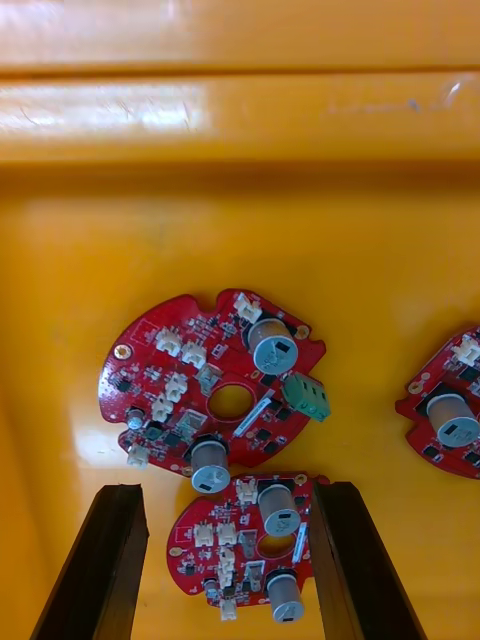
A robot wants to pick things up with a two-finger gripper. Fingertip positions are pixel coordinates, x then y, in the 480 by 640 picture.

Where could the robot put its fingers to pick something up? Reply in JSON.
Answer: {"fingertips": [[286, 419], [326, 361]]}

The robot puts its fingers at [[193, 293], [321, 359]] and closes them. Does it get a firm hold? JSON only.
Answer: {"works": true}

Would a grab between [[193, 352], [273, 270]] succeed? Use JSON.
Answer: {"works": false, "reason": "slips"}

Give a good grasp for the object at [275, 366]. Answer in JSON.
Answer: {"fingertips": [[229, 368], [289, 292]]}

